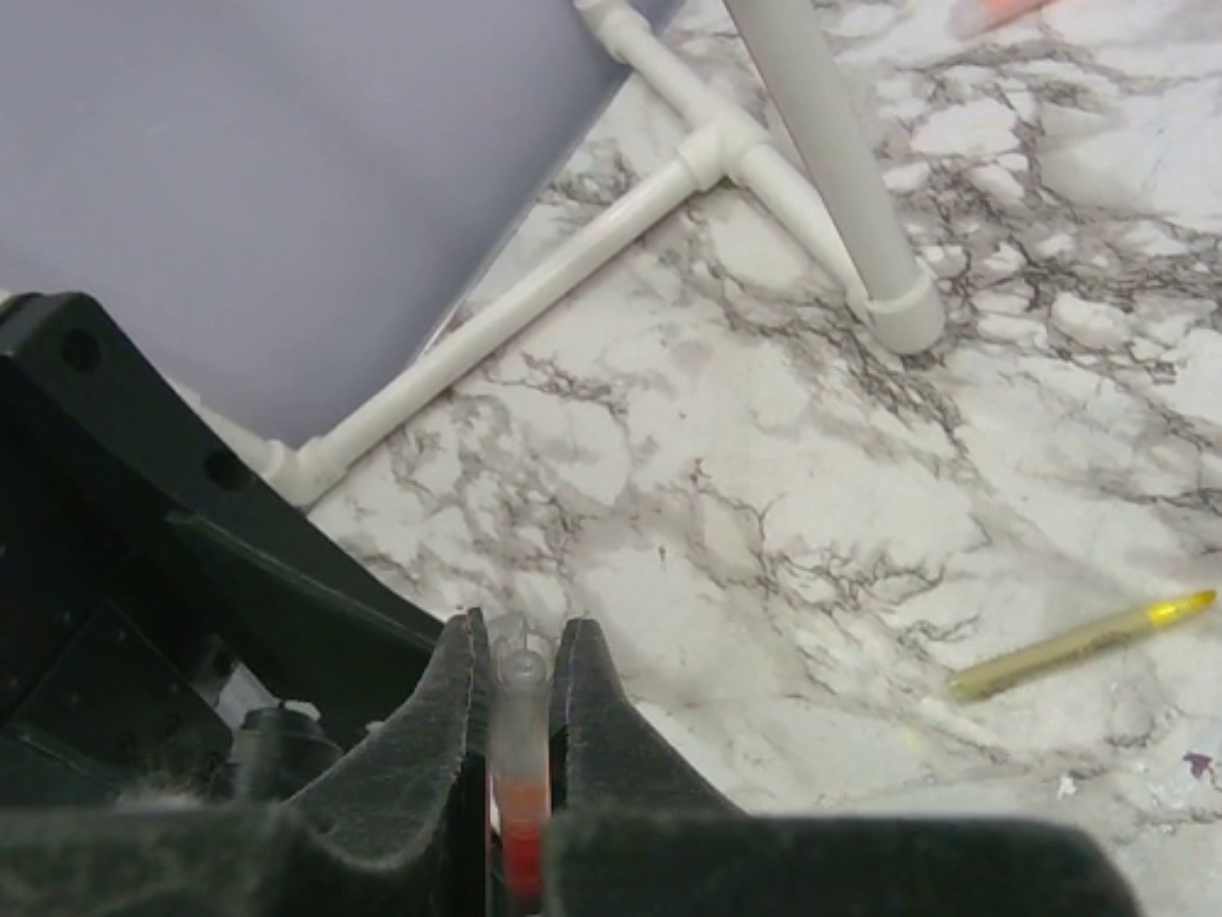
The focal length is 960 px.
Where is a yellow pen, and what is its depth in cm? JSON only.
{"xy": [1001, 671], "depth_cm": 38.9}
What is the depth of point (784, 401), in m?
0.51
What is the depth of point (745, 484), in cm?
50.0
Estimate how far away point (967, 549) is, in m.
0.43
